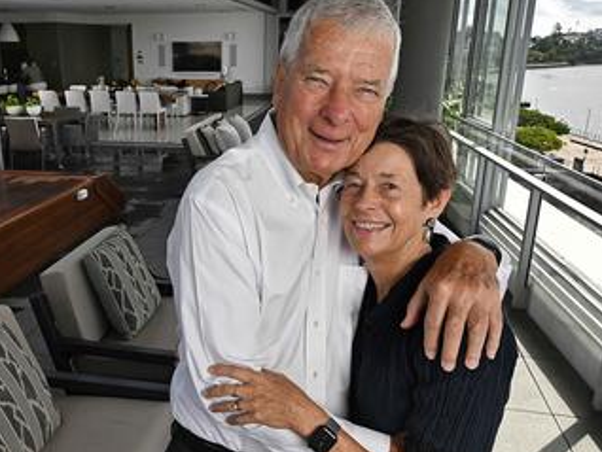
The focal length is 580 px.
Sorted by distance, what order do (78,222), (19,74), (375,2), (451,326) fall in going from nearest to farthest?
1. (451,326)
2. (375,2)
3. (78,222)
4. (19,74)

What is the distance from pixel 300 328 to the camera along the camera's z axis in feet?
3.69

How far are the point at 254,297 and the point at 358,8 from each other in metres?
0.55

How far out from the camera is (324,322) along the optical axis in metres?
1.11

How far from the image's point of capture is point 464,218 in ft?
20.4

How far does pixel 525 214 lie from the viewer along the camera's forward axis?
4.33 m

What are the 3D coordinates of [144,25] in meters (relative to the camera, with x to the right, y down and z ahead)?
(-5.68, -7.38, 22.93)

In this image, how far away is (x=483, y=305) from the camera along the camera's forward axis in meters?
0.91

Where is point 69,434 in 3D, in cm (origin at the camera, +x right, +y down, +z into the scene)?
(-84, 77, 218)

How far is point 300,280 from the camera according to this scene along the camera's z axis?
3.70 feet

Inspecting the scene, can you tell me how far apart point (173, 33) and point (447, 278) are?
2346cm

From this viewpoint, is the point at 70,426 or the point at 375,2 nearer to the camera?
the point at 375,2

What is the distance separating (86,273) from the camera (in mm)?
2842

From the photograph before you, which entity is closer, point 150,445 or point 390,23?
point 390,23

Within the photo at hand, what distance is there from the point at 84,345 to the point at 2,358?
609 millimetres

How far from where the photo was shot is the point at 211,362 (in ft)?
3.38

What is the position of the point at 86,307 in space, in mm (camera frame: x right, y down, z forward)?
(-972, 384, 2750)

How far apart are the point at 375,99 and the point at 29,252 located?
4843mm

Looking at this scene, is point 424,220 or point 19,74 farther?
point 19,74

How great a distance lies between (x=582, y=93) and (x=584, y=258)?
294 inches

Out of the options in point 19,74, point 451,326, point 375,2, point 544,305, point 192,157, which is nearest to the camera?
point 451,326

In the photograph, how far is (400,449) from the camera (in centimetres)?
97

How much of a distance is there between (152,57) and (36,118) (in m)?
14.3
